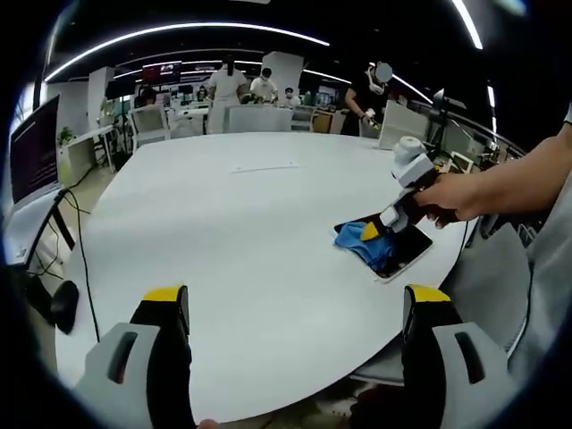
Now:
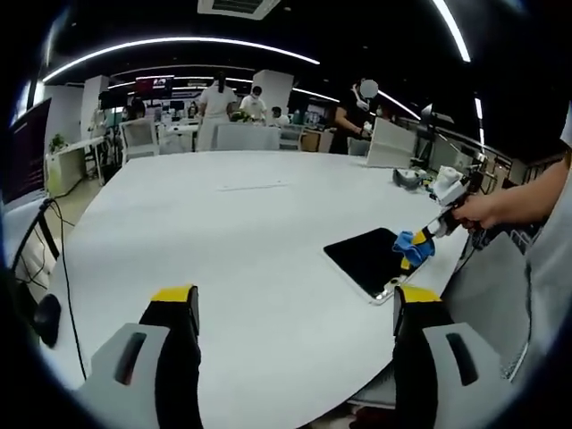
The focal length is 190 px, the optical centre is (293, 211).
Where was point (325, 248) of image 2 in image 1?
[335, 228]
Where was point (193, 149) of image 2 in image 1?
[204, 132]
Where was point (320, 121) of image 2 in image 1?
[331, 102]
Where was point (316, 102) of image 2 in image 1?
[328, 83]
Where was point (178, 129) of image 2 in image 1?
[188, 112]
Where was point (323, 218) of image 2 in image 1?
[333, 199]
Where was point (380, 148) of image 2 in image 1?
[391, 131]
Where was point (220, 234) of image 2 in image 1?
[234, 214]
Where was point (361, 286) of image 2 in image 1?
[368, 265]
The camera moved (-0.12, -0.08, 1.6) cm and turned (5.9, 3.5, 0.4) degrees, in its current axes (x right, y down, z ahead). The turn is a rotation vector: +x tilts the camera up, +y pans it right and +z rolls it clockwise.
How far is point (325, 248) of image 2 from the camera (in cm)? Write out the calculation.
In image 1: (335, 228)
Lens distortion: small
With the camera's turn undone = (335, 228) rotated by (-5.9, -3.5, -0.4) degrees = (324, 247)
Disparity in x = 324 - 325 = -1 px, too small to triangulate
Depth ~ 39.9 cm
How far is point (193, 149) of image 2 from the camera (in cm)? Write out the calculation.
In image 1: (204, 132)
Lens distortion: too large to triangulate
Depth ~ 231.8 cm
